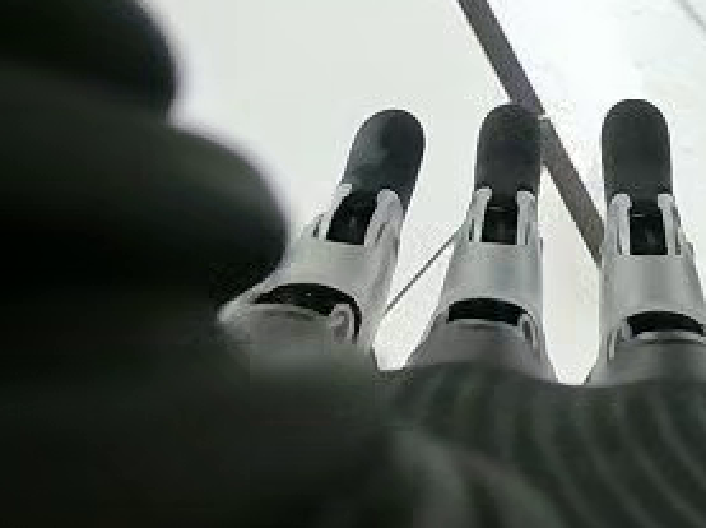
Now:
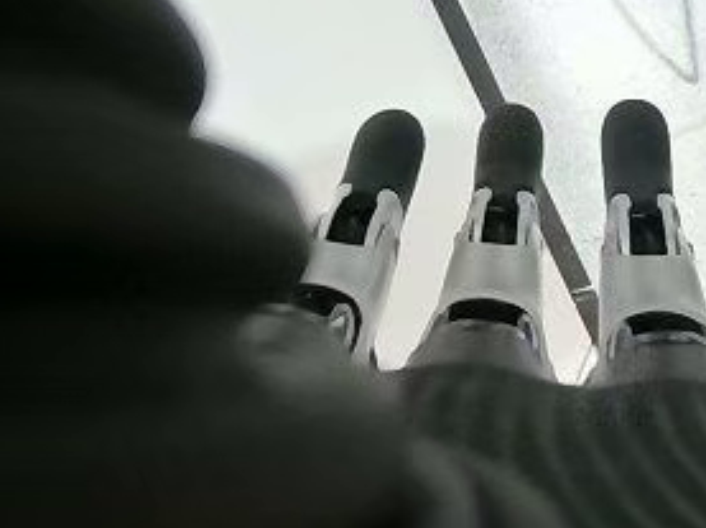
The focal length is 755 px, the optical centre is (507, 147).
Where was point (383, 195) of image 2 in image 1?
on the gripper
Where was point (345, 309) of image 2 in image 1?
on the gripper
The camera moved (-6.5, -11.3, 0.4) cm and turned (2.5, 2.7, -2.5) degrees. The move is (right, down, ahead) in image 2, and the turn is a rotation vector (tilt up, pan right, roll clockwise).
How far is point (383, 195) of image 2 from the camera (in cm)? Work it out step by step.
Same point in image 1: it moves with the camera, so can't triangulate
Depth ≈ 12.5 cm
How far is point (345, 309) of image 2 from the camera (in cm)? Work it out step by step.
Same point in image 1: it moves with the camera, so can't triangulate
Depth ≈ 9.6 cm
